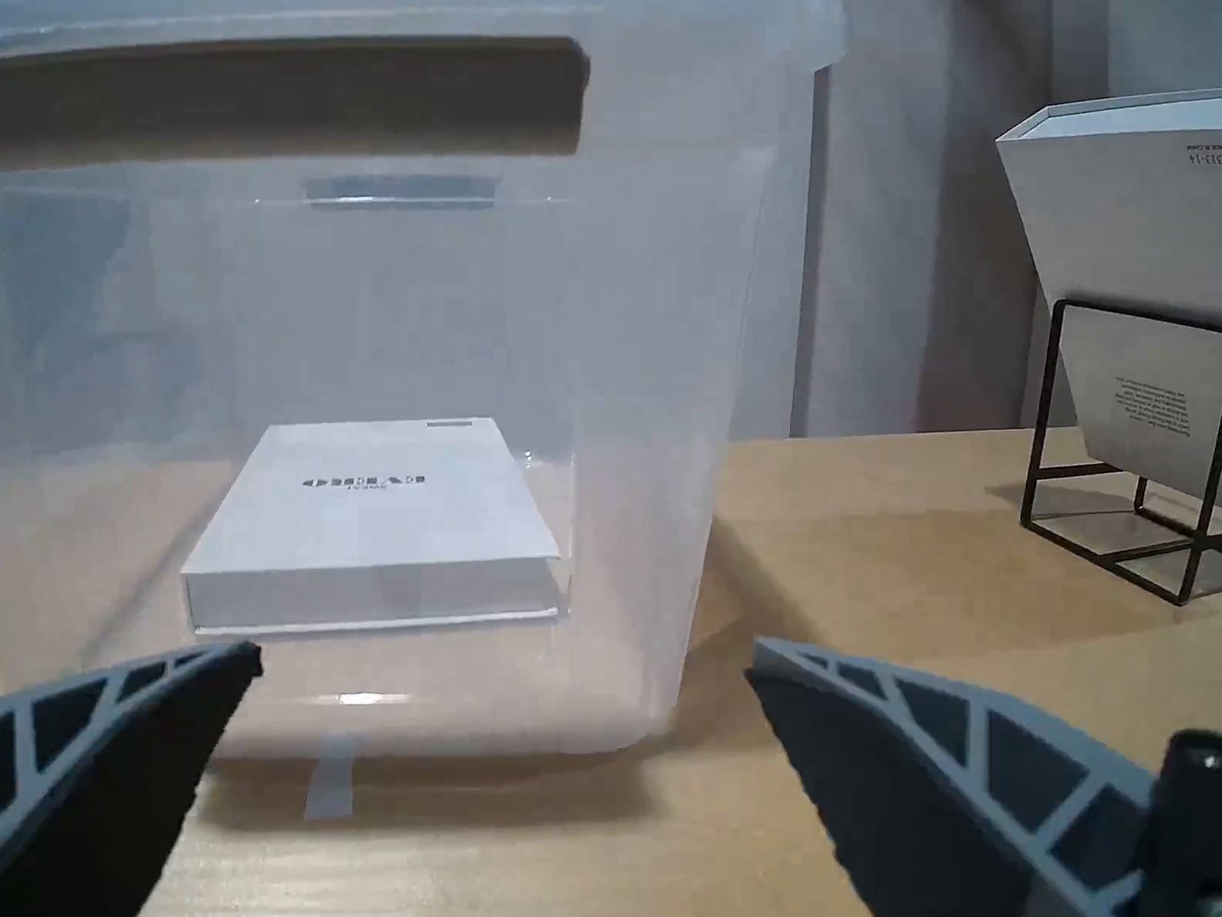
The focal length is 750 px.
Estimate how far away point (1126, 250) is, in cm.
34.2
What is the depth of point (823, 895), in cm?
18.9
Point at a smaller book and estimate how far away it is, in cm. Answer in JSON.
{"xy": [396, 522], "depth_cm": 21.6}
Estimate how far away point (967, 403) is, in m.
1.84
